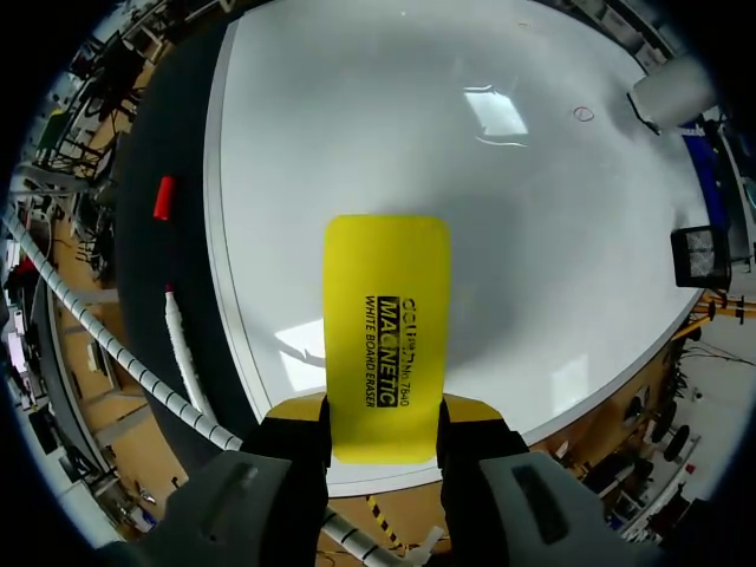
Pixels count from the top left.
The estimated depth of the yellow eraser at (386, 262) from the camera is 0.08 metres.
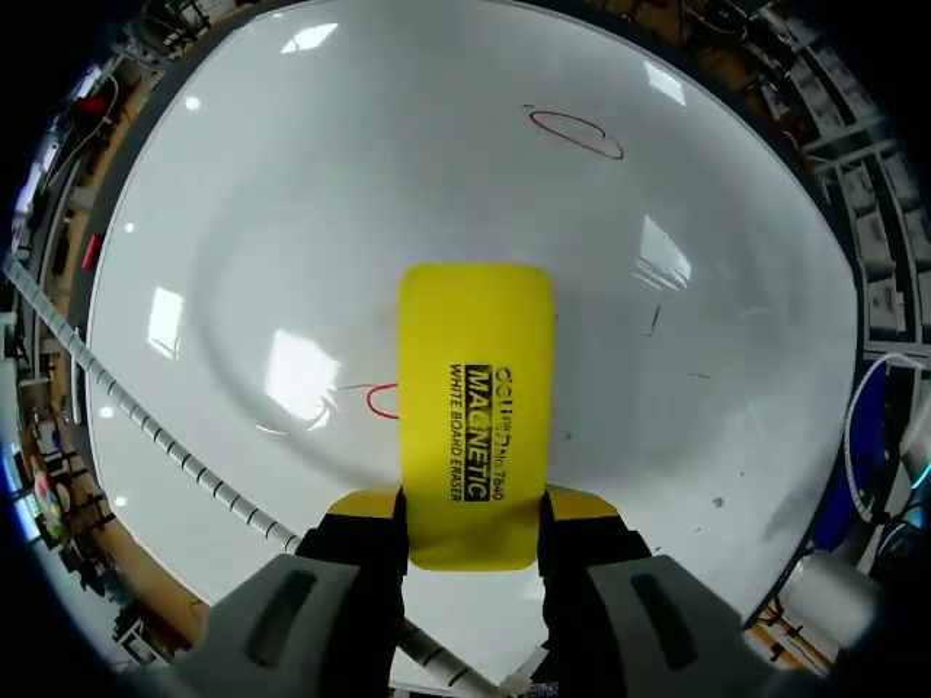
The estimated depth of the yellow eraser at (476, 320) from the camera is 0.09 metres.
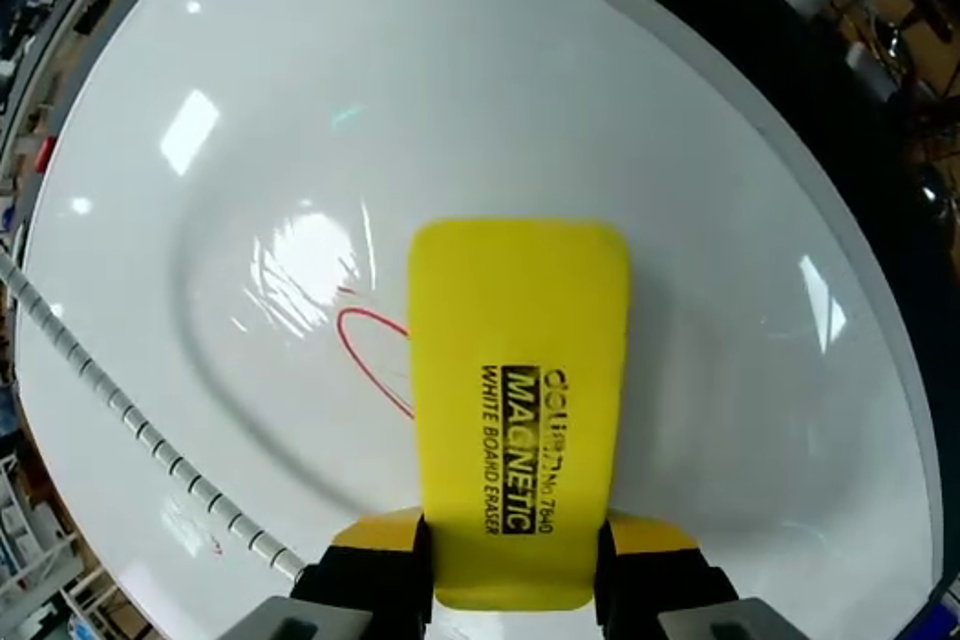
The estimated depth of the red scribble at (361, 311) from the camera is 0.11 metres.
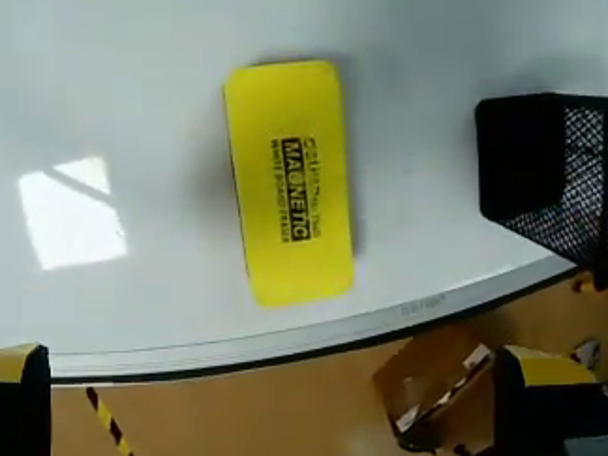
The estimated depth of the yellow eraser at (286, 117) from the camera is 0.16 metres.
